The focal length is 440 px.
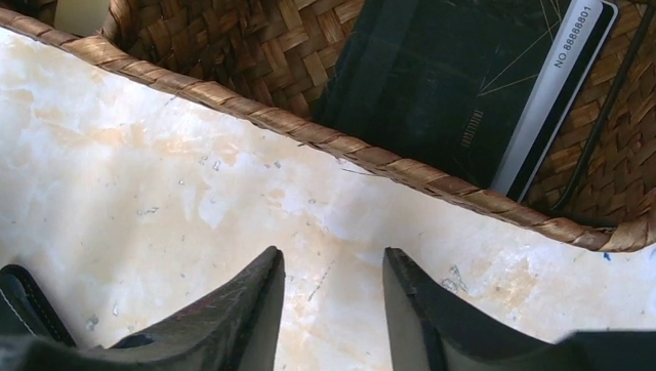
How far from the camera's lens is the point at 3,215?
0.226 metres

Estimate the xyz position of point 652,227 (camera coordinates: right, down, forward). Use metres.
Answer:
(0.073, 0.009, 0.095)

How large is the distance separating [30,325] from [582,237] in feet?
0.768

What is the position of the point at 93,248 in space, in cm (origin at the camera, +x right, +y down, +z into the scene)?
(-11.3, 3.0, 21.7)

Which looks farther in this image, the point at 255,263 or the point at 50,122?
the point at 50,122

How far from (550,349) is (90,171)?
0.223 m

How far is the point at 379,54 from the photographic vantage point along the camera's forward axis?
0.580ft

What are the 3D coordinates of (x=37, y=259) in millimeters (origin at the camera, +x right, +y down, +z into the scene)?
(-144, 37, 223)

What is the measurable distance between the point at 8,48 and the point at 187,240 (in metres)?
0.130

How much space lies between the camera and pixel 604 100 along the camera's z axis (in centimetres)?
16.7

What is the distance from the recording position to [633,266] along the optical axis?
0.169 meters

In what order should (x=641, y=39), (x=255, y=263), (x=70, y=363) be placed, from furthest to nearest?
(x=641, y=39) > (x=255, y=263) > (x=70, y=363)

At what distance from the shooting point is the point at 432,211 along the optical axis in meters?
0.184

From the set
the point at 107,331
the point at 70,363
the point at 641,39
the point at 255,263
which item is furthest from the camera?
the point at 107,331

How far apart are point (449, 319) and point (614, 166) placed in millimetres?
95

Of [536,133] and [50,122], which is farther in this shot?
[50,122]

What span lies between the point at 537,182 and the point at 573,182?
1.3 cm

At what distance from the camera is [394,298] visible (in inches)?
4.47

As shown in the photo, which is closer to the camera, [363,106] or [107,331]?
[363,106]

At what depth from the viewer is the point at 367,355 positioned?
0.192m

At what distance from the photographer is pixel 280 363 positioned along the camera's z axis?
0.656 ft

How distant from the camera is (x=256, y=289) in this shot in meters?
0.104

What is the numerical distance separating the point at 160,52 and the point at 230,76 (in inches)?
2.03
